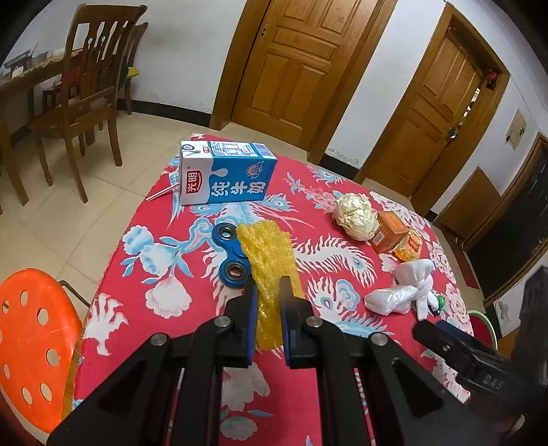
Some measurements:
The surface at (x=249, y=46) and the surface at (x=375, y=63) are 997 millimeters apart.
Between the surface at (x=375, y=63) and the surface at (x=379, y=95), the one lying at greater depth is the surface at (x=379, y=95).
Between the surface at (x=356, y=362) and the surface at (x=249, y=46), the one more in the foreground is the surface at (x=356, y=362).
